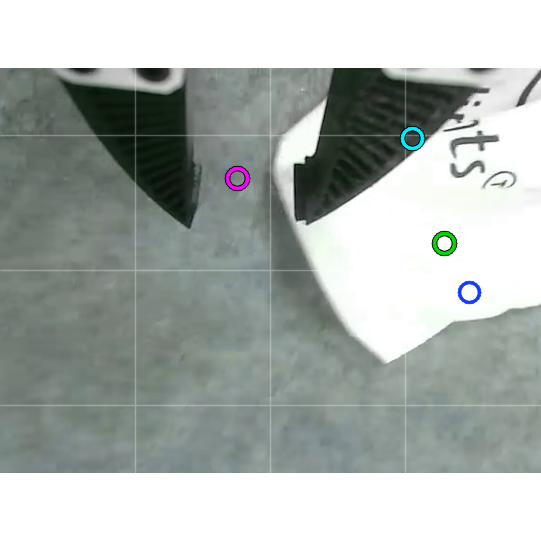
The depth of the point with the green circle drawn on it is 16.6 cm.
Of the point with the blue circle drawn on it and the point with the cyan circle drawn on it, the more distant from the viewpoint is the point with the blue circle drawn on it.
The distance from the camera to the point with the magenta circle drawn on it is 17.9 cm.
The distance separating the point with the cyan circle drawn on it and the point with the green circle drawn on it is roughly 8.4 cm.
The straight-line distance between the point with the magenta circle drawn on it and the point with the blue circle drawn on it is 10.2 cm.
